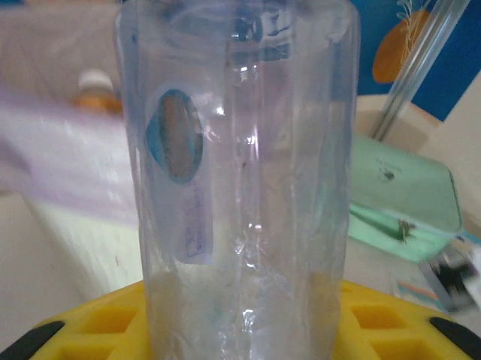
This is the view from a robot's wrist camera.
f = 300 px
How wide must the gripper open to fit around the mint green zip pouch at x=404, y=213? 0.179 m
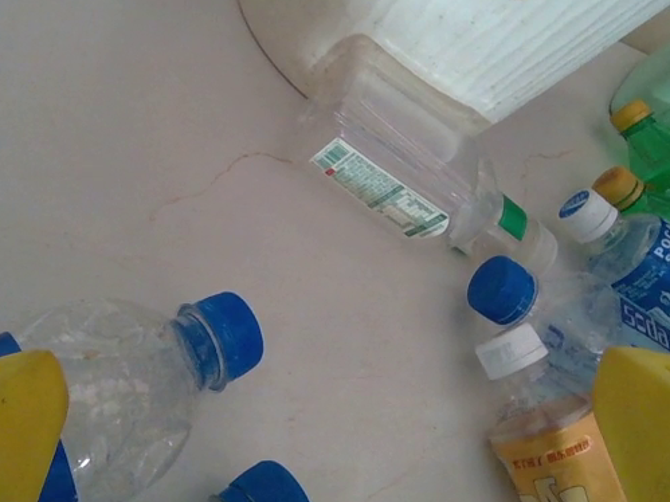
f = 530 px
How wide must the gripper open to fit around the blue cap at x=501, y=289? 0.032 m
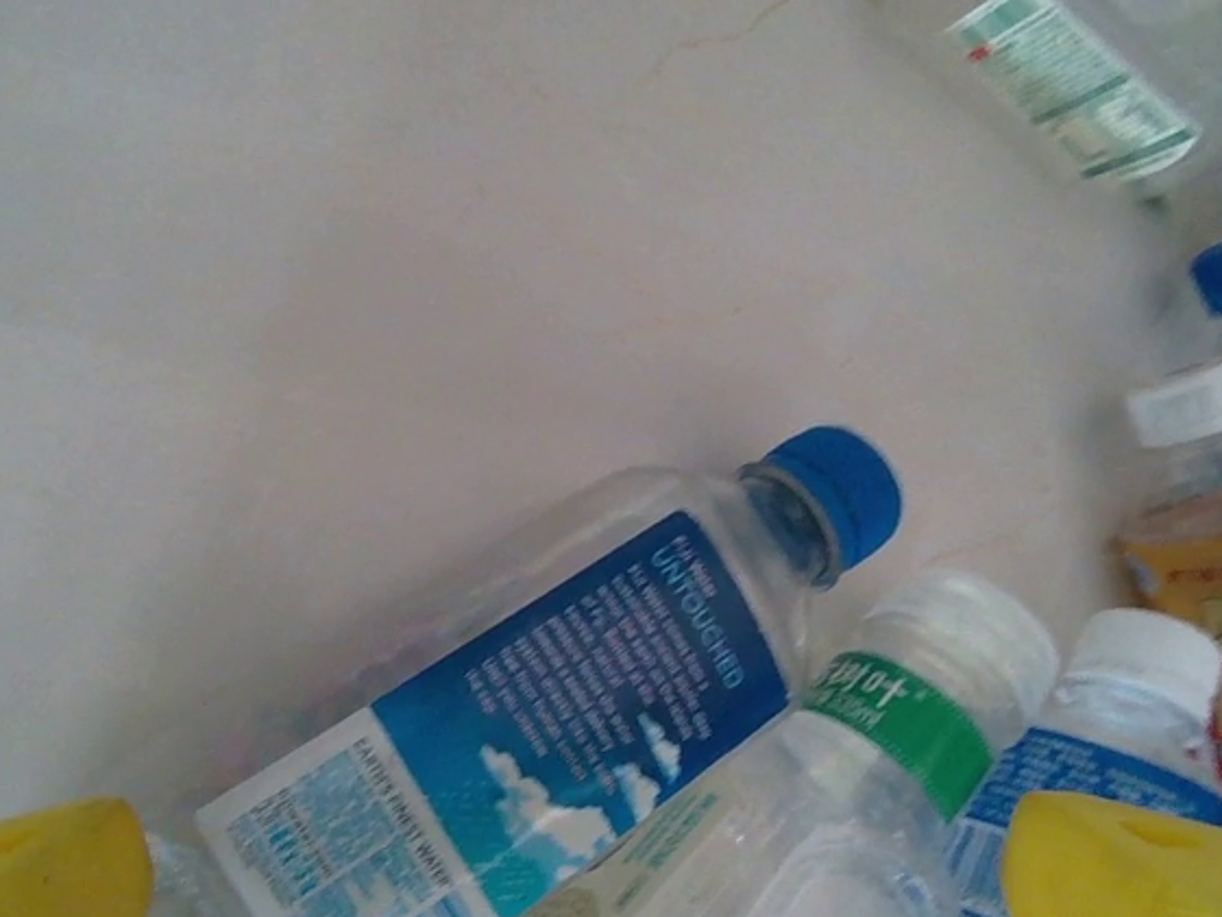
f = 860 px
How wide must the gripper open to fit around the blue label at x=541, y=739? 0.037 m
